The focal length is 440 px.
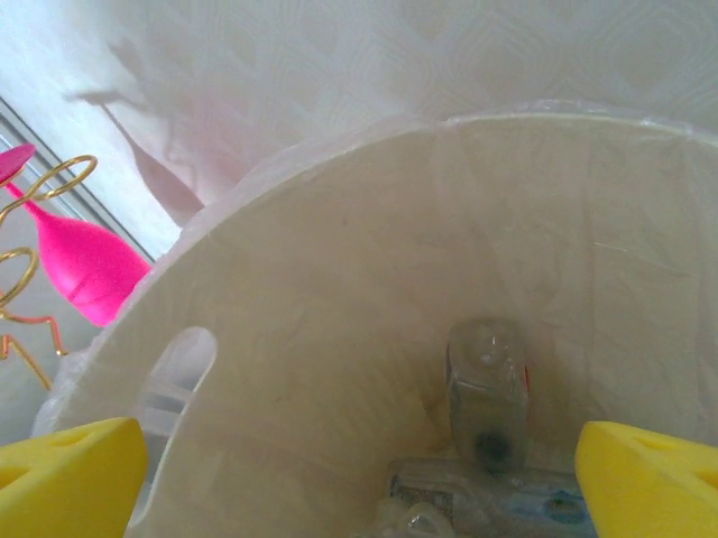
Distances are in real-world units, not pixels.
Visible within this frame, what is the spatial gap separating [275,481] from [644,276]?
0.708 ft

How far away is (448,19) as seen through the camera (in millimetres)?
210

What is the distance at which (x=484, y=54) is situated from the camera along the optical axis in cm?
21.6

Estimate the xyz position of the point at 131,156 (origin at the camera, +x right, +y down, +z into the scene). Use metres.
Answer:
(-0.243, -0.125, 0.469)

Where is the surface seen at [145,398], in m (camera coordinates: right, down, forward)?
(-0.091, 0.053, 0.186)

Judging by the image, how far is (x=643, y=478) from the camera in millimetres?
73

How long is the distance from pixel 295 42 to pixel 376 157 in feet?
0.34

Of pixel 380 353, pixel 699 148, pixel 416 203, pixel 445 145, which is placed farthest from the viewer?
pixel 380 353

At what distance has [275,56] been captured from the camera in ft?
0.90

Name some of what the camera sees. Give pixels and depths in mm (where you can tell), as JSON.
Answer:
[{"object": "clear bottle", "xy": [488, 392]}, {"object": "bin", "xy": [337, 303], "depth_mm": 250}]

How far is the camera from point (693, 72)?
7.22 inches

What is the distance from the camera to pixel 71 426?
0.16m

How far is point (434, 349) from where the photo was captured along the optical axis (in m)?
0.29

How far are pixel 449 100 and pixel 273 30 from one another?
0.371 ft

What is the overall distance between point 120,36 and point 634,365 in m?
0.40

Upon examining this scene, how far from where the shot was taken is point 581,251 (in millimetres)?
214

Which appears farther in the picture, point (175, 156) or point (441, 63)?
point (175, 156)

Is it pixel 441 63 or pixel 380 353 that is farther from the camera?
pixel 380 353
